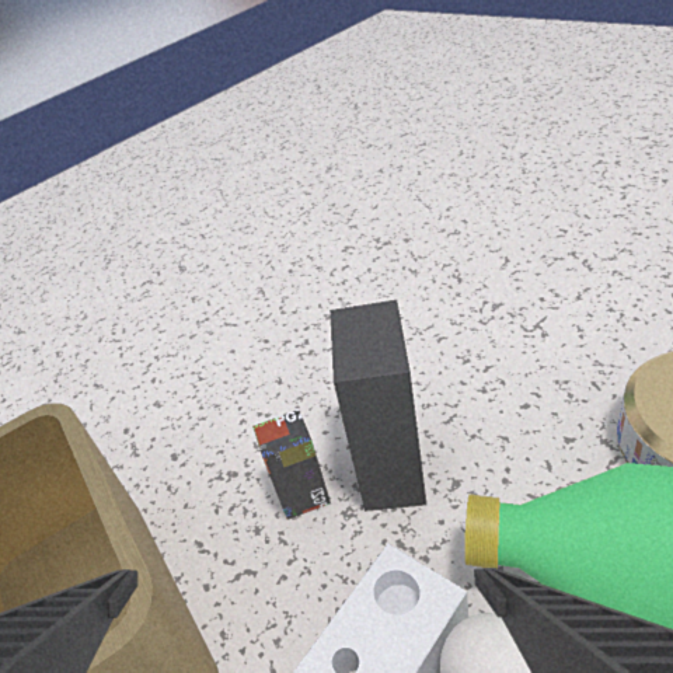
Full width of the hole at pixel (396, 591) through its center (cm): 2.0
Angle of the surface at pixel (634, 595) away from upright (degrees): 28
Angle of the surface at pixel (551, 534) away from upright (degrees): 53
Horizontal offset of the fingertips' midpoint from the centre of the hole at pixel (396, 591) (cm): 5.5
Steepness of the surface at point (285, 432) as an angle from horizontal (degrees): 0
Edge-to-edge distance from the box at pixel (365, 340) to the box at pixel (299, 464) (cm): 1.8
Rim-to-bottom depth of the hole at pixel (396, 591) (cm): 1.4
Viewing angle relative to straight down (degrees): 49
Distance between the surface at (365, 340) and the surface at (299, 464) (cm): 7.5
